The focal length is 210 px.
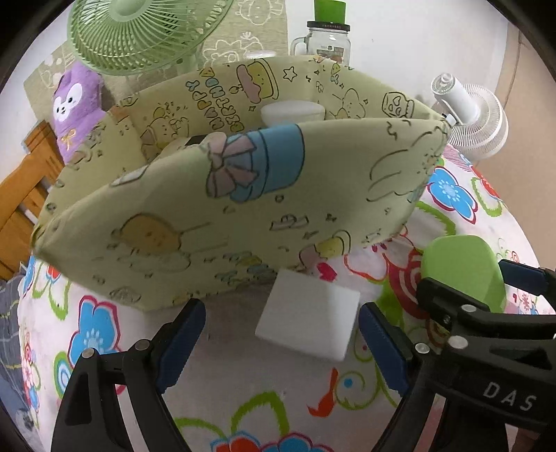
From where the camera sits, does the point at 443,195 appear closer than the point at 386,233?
No

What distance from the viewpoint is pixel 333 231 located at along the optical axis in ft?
0.322

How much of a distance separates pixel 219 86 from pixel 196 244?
0.153 meters

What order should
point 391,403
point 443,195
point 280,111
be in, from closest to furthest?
point 391,403 < point 280,111 < point 443,195

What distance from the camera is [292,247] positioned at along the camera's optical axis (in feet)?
0.326

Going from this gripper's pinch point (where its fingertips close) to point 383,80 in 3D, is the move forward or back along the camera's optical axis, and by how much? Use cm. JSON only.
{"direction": "forward", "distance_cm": 29.3}

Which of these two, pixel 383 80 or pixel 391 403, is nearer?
pixel 391 403

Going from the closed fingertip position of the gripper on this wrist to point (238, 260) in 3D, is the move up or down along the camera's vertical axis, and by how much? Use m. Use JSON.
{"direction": "up", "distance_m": 0.027}

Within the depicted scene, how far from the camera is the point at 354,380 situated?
0.327 ft

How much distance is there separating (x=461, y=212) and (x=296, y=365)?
0.210m

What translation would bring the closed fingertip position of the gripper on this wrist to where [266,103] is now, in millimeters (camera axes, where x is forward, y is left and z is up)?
(36, 13, 164)

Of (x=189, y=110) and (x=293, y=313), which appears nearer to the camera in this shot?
(x=293, y=313)

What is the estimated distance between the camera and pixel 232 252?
87 millimetres

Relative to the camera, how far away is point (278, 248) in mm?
96

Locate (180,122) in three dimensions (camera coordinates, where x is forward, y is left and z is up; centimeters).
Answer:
(15.4, 9.0, 10.8)

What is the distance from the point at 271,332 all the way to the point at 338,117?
0.160 meters

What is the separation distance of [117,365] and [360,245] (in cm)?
14.4

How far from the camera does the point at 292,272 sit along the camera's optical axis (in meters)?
0.112

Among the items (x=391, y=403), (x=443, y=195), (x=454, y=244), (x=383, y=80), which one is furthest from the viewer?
(x=383, y=80)

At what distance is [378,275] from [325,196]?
0.087 meters

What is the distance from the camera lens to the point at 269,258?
103 millimetres

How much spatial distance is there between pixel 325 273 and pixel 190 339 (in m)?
0.091

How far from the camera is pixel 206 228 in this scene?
0.222 ft

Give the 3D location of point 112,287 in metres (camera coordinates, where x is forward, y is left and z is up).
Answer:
(0.079, 0.083, -0.022)

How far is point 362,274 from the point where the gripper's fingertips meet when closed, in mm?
57

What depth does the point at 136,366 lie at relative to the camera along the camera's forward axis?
0.055m

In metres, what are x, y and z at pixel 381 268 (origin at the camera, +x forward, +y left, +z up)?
(0.136, -0.070, -0.018)
